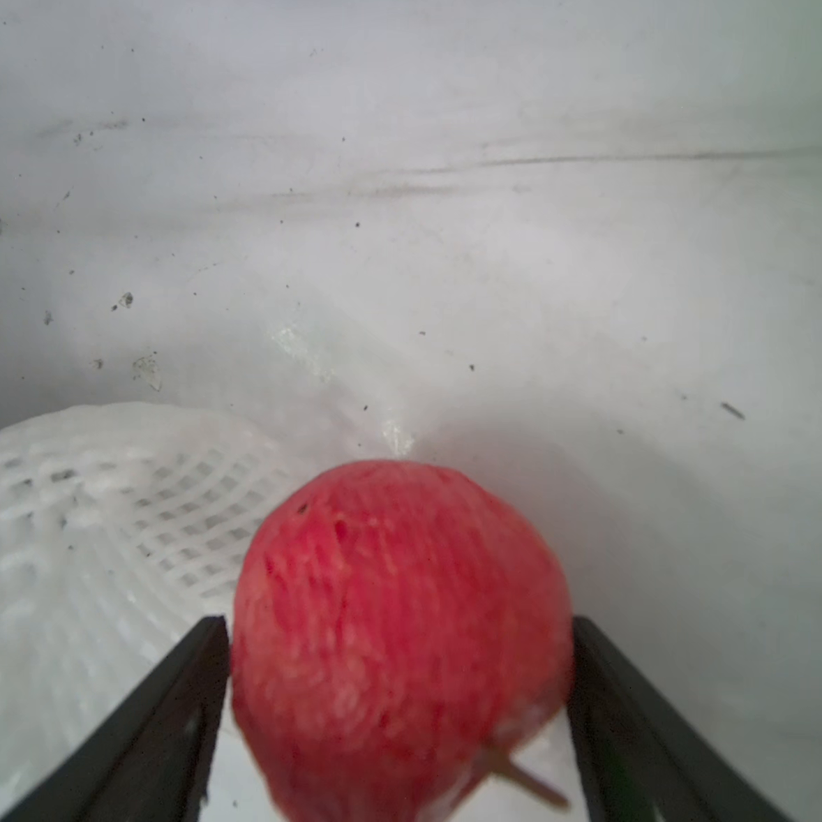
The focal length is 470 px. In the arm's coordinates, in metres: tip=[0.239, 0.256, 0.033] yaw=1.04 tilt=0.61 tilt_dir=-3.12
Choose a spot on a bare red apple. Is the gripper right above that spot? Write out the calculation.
Bare red apple: pixel (391, 579)
Going straight down, the gripper lands at: (396, 654)
Error right in the picture ~ 0.007 m
Error up in the picture ~ 0.023 m
Picture right, in the arm's axes = (cos(yaw), sin(yaw)) = (cos(1.04), sin(1.04)) = (0.506, 0.862)
Picture up, in the arm's axes = (-sin(yaw), cos(yaw)) = (-0.862, 0.506)
Move = error right * picture right + error up * picture up = 0.007 * (0.506, 0.862) + 0.023 * (-0.862, 0.506) = (-0.016, 0.018) m
New position = tip + move = (0.239, 0.256) + (-0.016, 0.018) = (0.223, 0.274) m
Distance to move = sqrt((-0.016)**2 + 0.018**2) = 0.024 m
Lined up (within 0.02 m)? 0.024 >= 0.02, so no
